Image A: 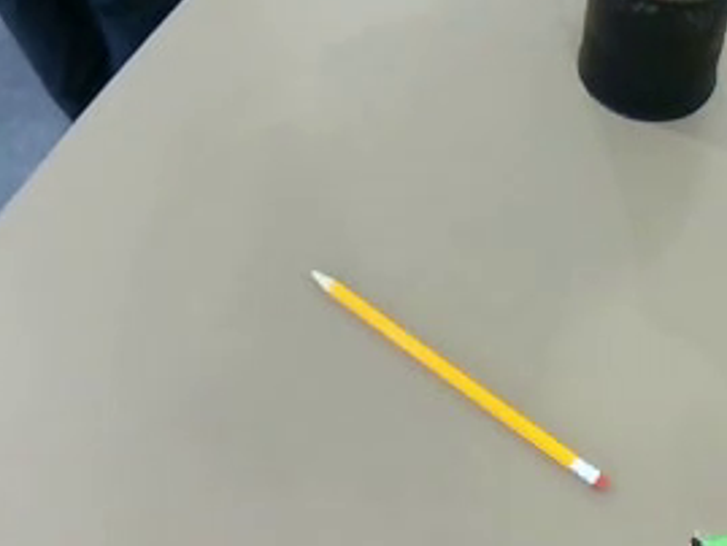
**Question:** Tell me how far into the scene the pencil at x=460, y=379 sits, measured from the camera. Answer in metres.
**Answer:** 0.471 metres

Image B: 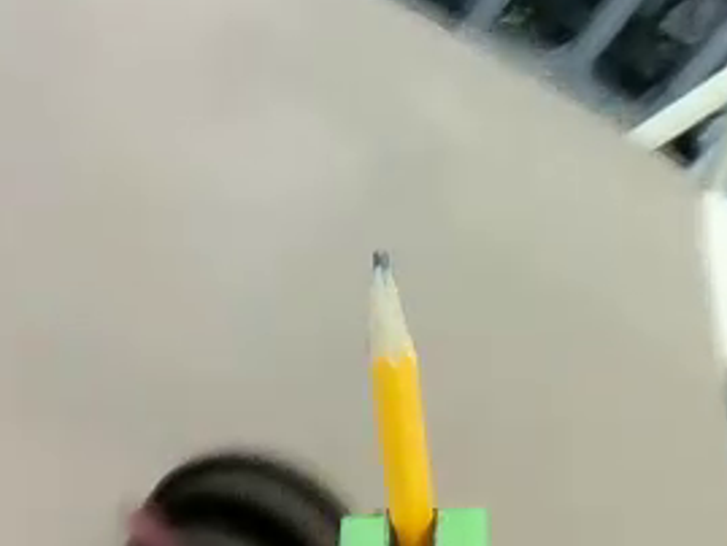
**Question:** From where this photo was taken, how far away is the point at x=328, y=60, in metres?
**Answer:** 0.657 metres

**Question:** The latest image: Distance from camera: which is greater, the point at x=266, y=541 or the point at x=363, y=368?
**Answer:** the point at x=363, y=368

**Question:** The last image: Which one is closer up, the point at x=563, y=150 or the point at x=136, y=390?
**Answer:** the point at x=136, y=390

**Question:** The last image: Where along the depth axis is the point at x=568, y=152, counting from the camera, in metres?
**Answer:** 0.728 metres

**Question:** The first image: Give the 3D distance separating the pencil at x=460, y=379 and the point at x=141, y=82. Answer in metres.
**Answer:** 0.279 metres

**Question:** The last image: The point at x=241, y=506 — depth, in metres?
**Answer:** 0.331 metres

